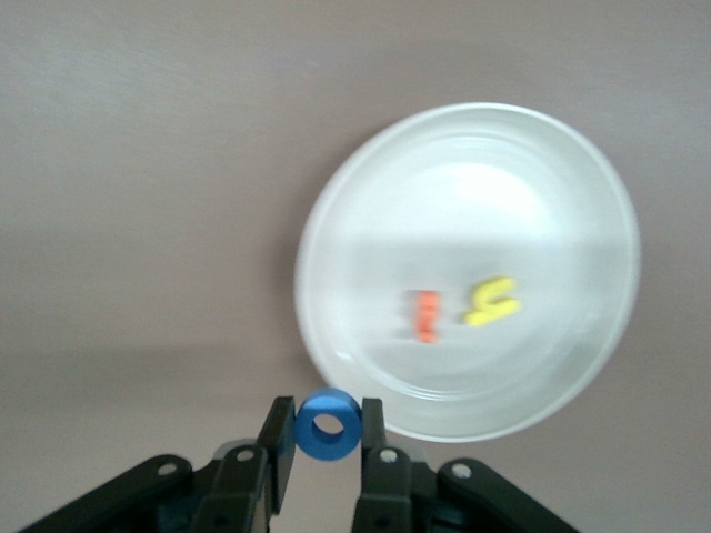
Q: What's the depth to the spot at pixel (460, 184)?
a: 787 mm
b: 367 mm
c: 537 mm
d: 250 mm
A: d
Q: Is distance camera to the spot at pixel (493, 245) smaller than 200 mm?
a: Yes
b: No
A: b
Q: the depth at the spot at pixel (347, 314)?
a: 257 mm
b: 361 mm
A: a
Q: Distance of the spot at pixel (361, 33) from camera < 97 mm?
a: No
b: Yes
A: a
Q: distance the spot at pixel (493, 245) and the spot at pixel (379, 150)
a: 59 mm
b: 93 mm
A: b
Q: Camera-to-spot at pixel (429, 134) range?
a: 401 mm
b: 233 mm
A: b
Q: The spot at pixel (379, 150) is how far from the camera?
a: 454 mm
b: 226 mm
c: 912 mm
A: b
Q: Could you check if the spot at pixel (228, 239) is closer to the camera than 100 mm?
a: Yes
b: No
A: b
